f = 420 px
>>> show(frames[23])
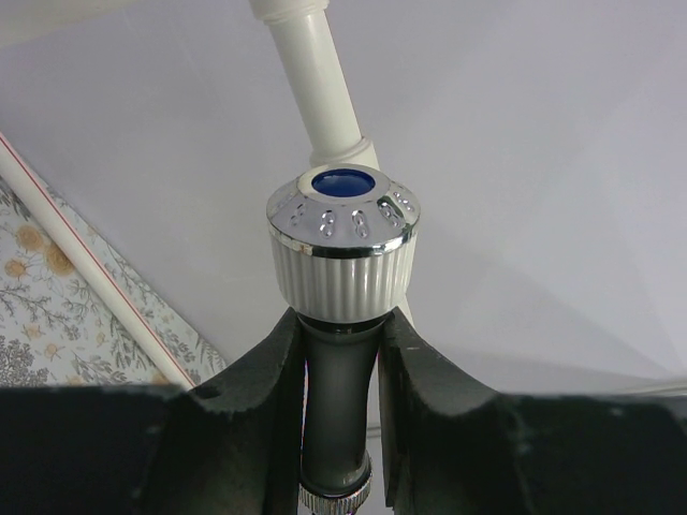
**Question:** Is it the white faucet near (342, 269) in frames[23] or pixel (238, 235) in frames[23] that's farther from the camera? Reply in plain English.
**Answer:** Of the white faucet near (342, 269) in frames[23] and pixel (238, 235) in frames[23], the one farther from the camera is pixel (238, 235) in frames[23].

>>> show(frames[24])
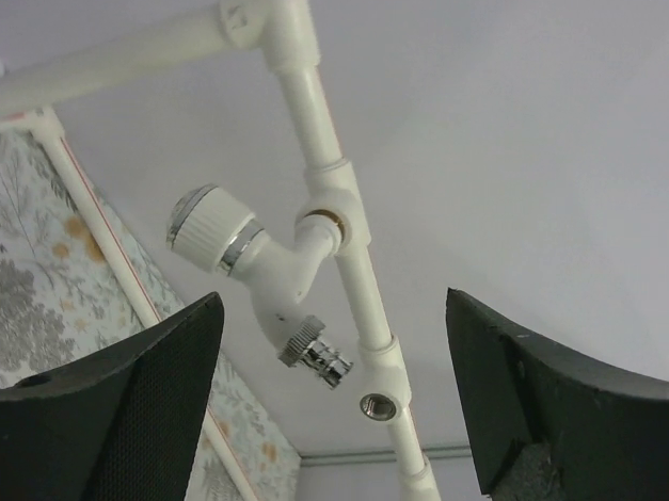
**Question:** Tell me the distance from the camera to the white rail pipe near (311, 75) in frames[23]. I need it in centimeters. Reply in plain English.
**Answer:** Along the camera's viewing axis, the white rail pipe near (311, 75) in frames[23] is 18.8 cm out.

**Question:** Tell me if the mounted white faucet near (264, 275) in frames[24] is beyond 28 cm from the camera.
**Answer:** no

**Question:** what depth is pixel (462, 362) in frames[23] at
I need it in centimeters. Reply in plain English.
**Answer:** Looking through the camera, pixel (462, 362) in frames[23] is about 82.6 cm away.

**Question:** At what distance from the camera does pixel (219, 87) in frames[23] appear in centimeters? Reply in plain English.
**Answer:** Along the camera's viewing axis, pixel (219, 87) in frames[23] is 41.6 cm out.

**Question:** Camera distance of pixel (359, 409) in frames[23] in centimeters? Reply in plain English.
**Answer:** As far as I can tell, pixel (359, 409) in frames[23] is 12.5 cm from the camera.

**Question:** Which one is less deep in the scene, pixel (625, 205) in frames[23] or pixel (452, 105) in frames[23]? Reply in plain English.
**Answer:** Weighing pixel (625, 205) in frames[23] against pixel (452, 105) in frames[23] for camera distance, the nearer is pixel (452, 105) in frames[23].

